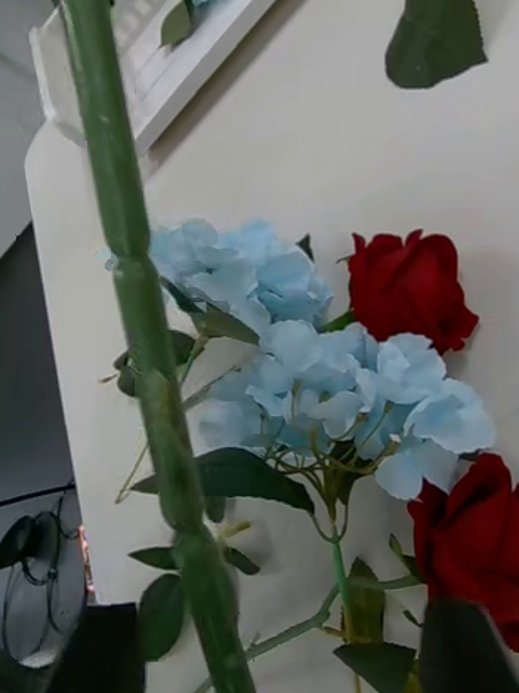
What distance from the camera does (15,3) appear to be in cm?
199.2

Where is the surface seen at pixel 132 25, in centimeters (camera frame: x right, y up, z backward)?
(-17.8, 44.8, -79.9)

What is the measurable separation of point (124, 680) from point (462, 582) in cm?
19.8

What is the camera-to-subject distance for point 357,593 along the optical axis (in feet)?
1.131

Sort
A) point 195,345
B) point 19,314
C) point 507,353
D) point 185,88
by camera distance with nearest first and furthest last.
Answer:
1. point 507,353
2. point 195,345
3. point 185,88
4. point 19,314

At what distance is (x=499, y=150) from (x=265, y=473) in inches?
10.51

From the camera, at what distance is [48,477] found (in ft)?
6.642

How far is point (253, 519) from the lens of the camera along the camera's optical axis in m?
0.430

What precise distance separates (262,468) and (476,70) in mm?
331

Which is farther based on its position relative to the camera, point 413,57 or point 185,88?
point 185,88

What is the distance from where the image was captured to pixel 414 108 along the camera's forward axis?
17.75 inches

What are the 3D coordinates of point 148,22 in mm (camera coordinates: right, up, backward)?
(-155, 452, -799)

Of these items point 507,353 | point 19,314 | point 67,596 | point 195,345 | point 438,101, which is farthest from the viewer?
point 19,314

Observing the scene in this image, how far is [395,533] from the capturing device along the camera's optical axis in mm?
354

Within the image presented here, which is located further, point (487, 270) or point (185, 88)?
point (185, 88)

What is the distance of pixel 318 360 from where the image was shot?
1.050 feet

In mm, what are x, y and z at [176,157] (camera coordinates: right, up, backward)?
(-95, 217, -664)

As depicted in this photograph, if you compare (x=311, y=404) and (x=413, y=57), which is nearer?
(x=311, y=404)

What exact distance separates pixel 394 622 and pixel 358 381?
0.517 ft

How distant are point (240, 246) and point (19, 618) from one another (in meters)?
1.905

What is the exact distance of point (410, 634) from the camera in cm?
33.0

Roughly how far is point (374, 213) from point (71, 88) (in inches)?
18.61

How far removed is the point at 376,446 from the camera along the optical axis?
0.983 ft
